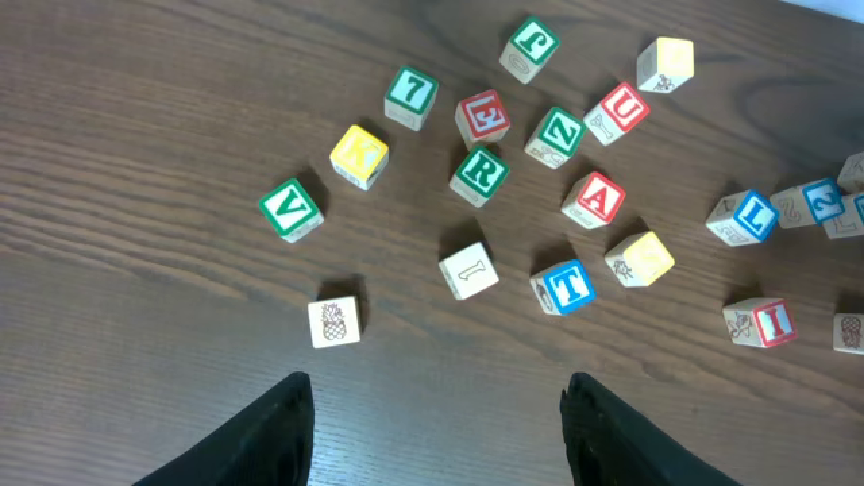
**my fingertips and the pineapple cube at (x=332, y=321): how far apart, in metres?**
0.202

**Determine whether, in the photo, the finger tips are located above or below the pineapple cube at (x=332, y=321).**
below

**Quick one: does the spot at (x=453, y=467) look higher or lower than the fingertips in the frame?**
lower

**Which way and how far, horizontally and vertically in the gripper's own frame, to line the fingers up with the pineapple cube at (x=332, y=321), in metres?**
0.066 left and 0.099 down

